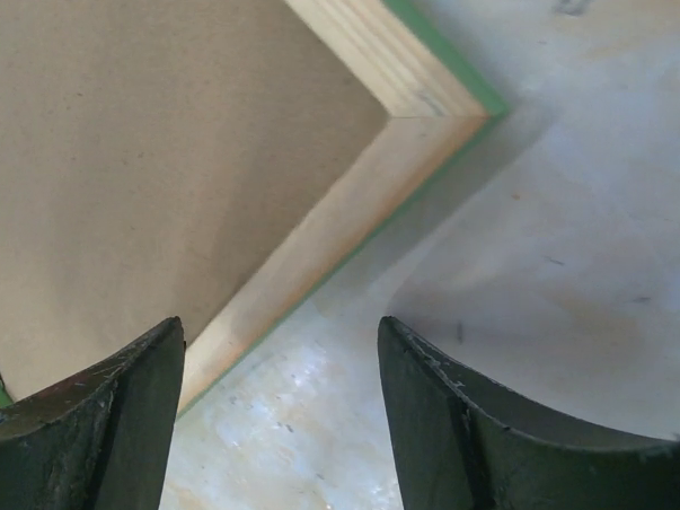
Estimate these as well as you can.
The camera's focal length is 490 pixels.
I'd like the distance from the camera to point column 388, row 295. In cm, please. 14.9 centimetres
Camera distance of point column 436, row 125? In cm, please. 11.1 centimetres
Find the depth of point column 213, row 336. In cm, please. 17.8 centimetres
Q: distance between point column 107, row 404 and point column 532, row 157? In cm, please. 10.5 centimetres
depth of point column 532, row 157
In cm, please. 11.8 centimetres
